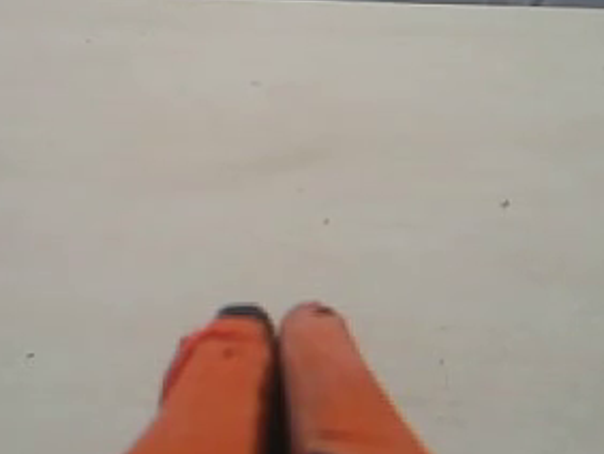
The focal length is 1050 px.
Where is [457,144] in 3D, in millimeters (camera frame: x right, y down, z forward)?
(79, -42, 539)

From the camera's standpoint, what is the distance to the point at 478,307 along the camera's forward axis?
43.8 centimetres

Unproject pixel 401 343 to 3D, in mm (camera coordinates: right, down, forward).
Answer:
(39, 45, 420)

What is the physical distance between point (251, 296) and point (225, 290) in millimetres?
11

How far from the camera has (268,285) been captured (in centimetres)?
44.4

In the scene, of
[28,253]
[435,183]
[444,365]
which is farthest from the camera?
[435,183]

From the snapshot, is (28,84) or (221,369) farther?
(28,84)

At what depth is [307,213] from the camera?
0.49 m

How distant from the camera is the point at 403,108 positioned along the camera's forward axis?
1.865ft

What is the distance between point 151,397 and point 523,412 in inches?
5.29

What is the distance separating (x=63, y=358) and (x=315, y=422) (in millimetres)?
330

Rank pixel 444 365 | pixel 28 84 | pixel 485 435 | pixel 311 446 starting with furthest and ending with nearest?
pixel 28 84, pixel 444 365, pixel 485 435, pixel 311 446

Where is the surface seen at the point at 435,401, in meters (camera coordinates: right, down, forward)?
(0.048, 0.062, 0.395)

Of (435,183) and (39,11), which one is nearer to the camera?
(435,183)

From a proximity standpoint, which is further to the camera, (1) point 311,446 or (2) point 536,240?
(2) point 536,240

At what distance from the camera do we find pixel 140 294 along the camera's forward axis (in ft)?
1.44

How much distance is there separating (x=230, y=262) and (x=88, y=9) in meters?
0.28

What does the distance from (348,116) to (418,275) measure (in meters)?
0.14

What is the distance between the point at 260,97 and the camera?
577 mm

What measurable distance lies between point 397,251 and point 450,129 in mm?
111

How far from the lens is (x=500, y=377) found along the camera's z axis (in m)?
0.41

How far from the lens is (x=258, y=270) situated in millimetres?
452

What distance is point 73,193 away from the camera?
49.6 cm
